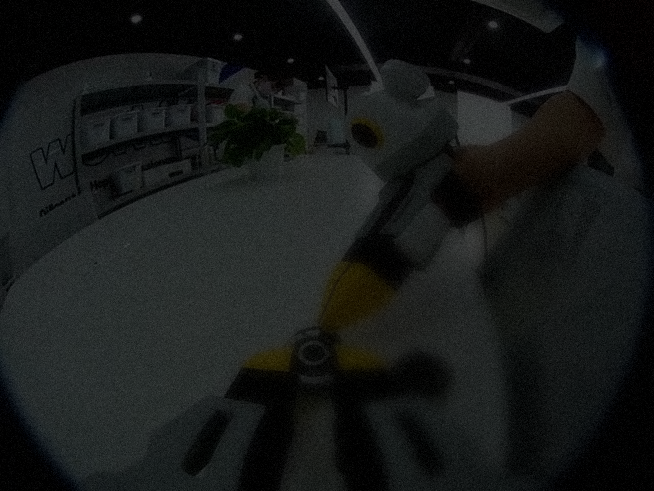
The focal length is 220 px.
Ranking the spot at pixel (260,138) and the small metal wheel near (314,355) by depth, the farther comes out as the spot at pixel (260,138).
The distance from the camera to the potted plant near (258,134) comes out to 64.0 centimetres.
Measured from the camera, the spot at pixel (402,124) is 11.4 centimetres away.
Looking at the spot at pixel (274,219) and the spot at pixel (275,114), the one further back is the spot at pixel (275,114).
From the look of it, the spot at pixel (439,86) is 378.3 centimetres from the camera.
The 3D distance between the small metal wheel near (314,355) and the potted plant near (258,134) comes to 72.4 centimetres.
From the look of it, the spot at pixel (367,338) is 15.5 centimetres from the camera.
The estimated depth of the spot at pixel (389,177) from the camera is 16.6 centimetres.
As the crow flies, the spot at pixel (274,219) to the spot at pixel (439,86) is 624.3 centimetres.
